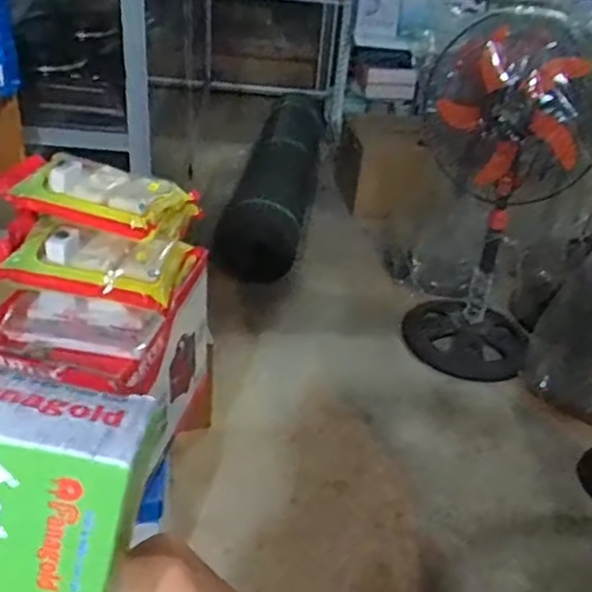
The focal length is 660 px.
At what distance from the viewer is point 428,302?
2.110 m

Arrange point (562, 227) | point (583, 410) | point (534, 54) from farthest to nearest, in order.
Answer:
point (562, 227) > point (583, 410) > point (534, 54)

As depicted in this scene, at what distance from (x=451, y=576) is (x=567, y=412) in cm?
69.4

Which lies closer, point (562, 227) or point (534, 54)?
point (534, 54)

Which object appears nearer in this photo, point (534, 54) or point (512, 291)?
point (534, 54)

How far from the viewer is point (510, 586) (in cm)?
129.6

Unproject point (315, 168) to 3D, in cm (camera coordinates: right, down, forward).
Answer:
(8.6, -56.2, 294.2)

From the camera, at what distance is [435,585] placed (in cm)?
132.4

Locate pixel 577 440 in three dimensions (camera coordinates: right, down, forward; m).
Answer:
(0.760, 0.391, 1.765)

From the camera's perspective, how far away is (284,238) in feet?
7.636

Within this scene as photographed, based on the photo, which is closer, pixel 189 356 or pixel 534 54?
pixel 189 356

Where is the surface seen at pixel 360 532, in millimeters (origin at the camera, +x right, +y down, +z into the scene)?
(139, 508, 1415)

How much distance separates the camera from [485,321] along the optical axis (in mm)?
2027

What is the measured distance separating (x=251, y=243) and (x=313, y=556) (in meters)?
1.257

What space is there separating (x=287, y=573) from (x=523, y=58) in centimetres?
129.8

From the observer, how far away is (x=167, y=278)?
89.4 cm

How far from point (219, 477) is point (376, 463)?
1.246 ft

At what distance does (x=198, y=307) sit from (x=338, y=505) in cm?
59.1

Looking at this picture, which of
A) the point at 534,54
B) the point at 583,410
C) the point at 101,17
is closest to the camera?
the point at 534,54

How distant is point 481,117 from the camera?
167.7 centimetres

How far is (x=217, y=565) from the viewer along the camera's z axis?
4.570 feet

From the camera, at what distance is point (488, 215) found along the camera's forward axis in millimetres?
1916

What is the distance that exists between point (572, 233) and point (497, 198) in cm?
76.6
